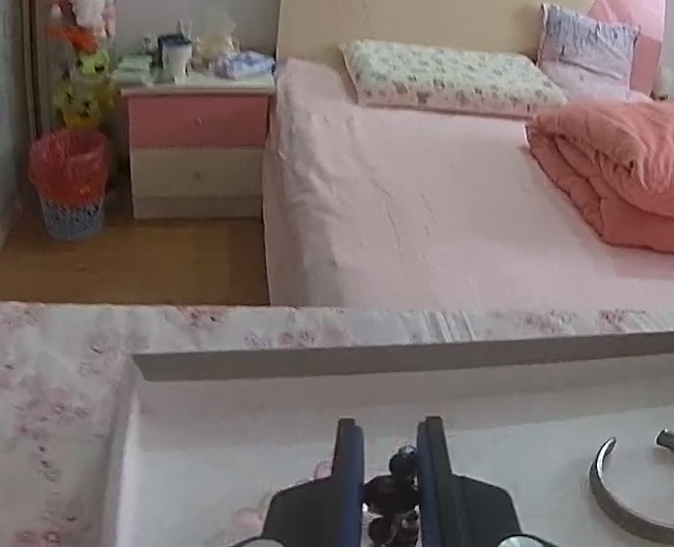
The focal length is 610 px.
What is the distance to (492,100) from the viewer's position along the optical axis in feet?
5.522

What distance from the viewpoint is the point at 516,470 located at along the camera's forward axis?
249 mm

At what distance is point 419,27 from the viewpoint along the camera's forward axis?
1984mm

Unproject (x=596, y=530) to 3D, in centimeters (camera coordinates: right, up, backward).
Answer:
(10.7, -10.8, -22.2)

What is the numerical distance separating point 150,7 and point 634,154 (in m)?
1.638

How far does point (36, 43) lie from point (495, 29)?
1.630 metres

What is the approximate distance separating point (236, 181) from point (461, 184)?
33.11 inches

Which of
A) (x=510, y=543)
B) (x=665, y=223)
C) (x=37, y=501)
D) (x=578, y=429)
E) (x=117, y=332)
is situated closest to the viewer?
(x=510, y=543)

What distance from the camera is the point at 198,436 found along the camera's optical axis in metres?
0.251

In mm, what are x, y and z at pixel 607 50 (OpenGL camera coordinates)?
(969, 824, -1954)

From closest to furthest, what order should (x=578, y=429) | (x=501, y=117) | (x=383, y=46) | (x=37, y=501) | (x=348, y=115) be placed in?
(x=37, y=501) < (x=578, y=429) < (x=348, y=115) < (x=501, y=117) < (x=383, y=46)

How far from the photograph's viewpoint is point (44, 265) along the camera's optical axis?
1.661 m

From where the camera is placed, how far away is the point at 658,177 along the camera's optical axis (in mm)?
1028

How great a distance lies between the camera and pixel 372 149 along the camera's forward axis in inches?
55.50

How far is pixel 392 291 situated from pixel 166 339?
0.651m

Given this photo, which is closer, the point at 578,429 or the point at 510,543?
the point at 510,543

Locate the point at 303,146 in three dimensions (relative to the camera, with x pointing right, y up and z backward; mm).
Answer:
(-80, 298, -1410)

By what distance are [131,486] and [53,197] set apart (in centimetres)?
171.0

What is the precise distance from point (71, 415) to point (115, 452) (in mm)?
60

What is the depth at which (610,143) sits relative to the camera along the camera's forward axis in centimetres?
113.0

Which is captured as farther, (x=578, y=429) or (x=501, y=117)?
(x=501, y=117)

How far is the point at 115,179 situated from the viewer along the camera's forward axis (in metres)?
1.954

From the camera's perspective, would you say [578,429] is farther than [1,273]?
No
